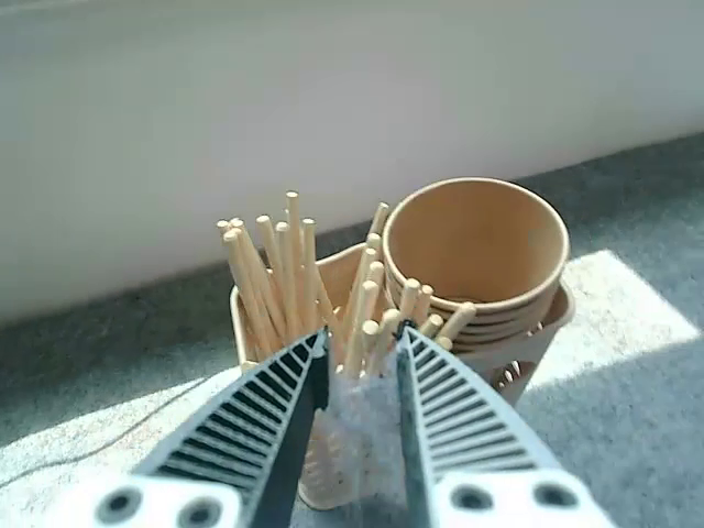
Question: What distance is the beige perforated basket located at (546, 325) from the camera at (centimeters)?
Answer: 21.7

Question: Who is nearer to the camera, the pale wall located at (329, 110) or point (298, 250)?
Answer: point (298, 250)

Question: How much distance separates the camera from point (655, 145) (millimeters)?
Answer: 544

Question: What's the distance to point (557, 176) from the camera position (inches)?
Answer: 20.4

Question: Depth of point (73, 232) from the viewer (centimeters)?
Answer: 38.6

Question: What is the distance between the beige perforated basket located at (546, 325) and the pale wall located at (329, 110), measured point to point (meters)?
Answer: 0.240

